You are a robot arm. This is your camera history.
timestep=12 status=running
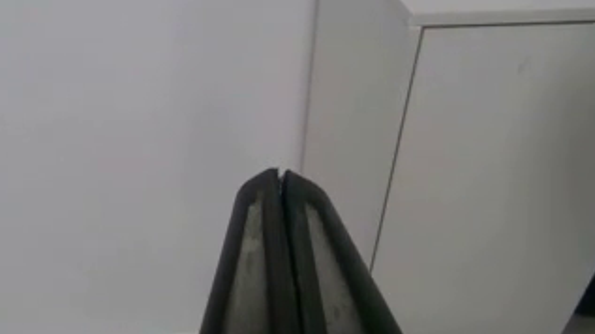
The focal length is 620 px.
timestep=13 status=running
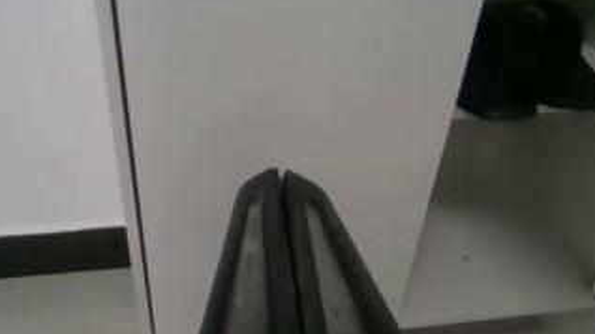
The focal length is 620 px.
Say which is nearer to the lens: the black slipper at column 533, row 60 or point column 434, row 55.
Out of the black slipper at column 533, row 60 and point column 434, row 55, closest to the camera is point column 434, row 55.
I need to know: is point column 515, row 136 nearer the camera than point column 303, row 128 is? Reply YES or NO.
NO
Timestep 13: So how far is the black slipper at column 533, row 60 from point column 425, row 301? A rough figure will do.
The black slipper at column 533, row 60 and point column 425, row 301 are 0.28 metres apart.
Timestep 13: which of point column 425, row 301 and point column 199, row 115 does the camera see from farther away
Measured from the camera, the farther of point column 425, row 301 and point column 199, row 115 is point column 425, row 301.
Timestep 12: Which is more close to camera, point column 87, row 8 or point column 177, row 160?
The nearer to the camera, of point column 87, row 8 and point column 177, row 160, is point column 87, row 8.
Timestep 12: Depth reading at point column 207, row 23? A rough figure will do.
Point column 207, row 23 lies at roughly 0.74 metres from the camera.
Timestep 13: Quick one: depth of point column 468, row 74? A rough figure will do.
Point column 468, row 74 has a depth from the camera of 0.63 metres.
